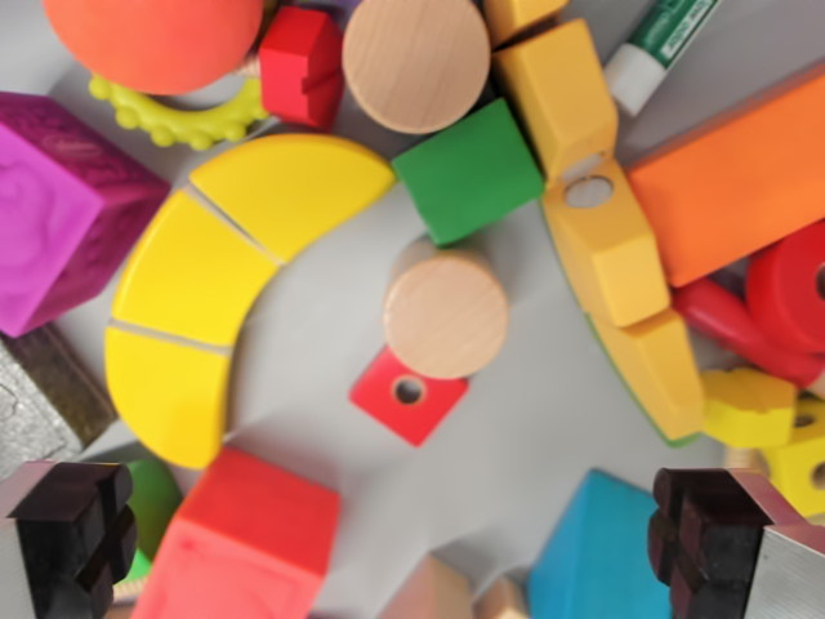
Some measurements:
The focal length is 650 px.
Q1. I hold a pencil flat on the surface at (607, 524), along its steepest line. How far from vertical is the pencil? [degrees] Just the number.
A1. 44

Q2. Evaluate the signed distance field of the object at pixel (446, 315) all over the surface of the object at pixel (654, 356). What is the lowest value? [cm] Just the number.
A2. 3.7

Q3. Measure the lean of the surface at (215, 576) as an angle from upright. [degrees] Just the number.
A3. 89

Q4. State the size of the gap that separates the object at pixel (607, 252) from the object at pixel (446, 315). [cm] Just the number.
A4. 2.6

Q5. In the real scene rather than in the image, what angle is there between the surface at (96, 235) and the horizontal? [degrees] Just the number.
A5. 86

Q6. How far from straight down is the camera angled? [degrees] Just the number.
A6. 16

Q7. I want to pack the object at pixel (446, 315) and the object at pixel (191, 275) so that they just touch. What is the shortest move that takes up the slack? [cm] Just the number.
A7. 4.1

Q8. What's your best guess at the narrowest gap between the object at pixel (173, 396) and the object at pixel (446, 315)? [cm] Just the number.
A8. 6.2

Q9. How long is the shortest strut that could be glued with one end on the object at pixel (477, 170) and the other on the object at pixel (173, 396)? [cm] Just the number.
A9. 8.7

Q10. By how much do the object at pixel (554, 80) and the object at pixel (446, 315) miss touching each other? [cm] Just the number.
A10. 3.2

